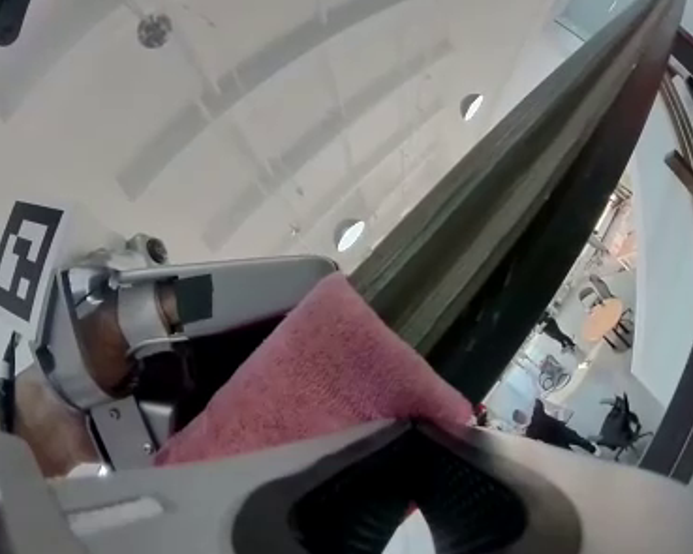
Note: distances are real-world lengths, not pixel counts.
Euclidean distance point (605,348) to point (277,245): 557.2 cm.
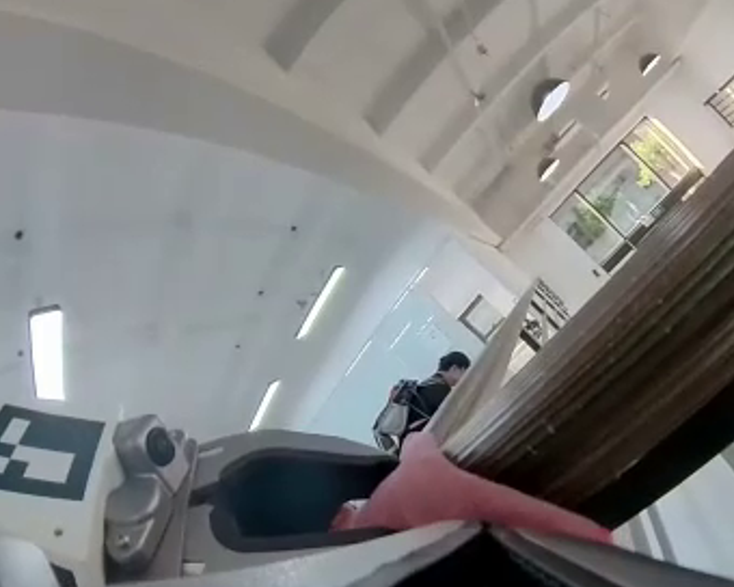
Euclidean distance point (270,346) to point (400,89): 356.7 cm.
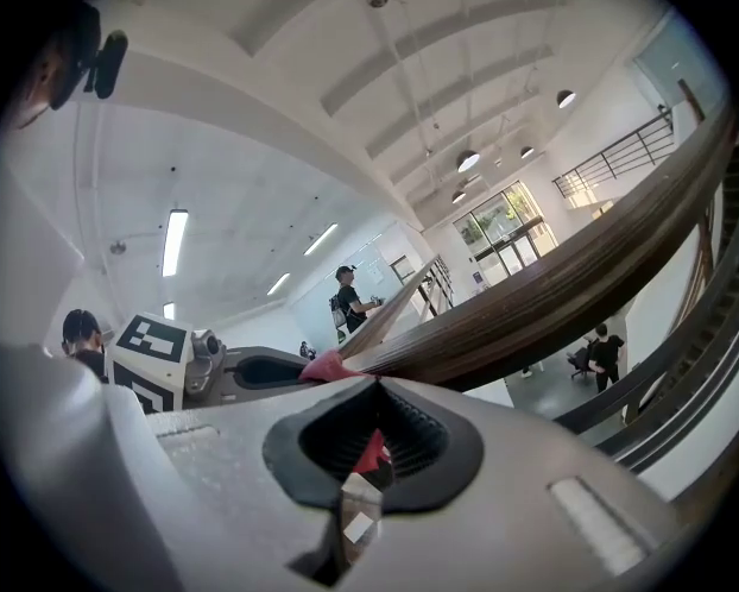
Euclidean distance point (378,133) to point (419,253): 268.7 cm.
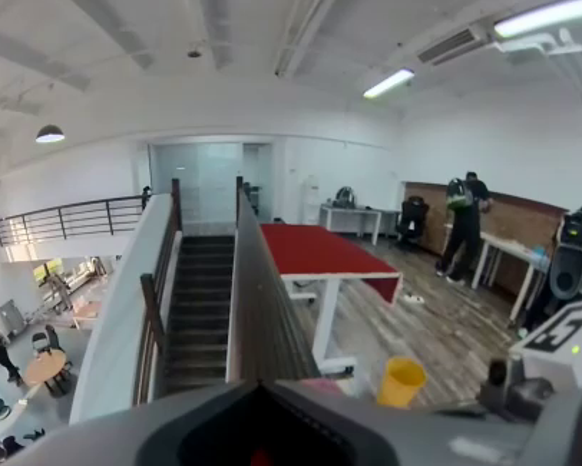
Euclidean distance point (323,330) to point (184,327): 252.3 cm.
